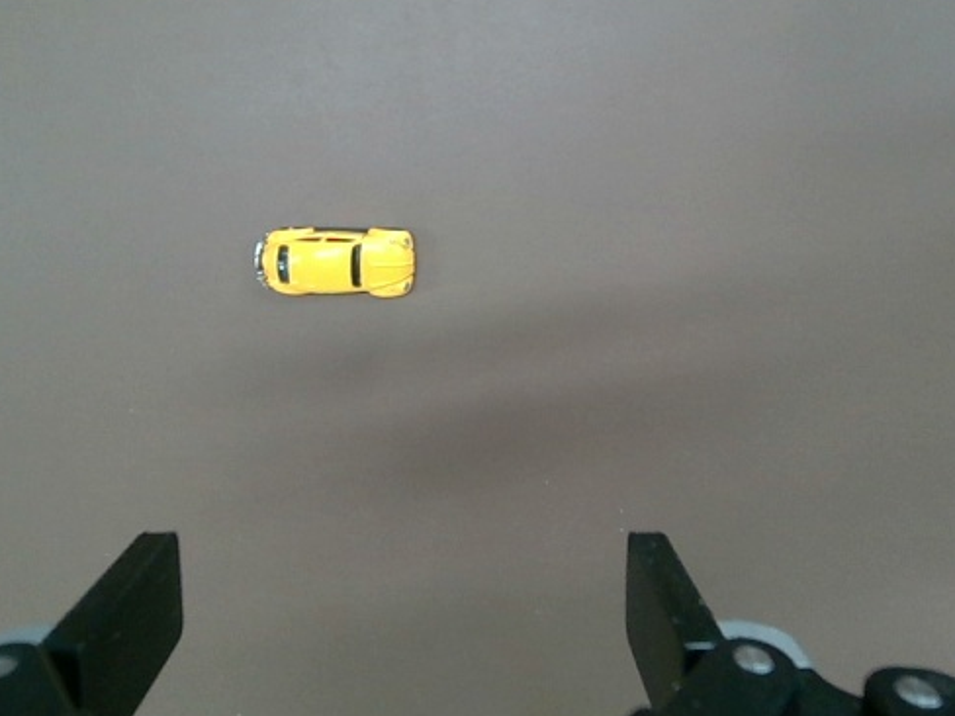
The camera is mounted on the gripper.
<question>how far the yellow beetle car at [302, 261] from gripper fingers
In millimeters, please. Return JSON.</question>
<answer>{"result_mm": 363}</answer>
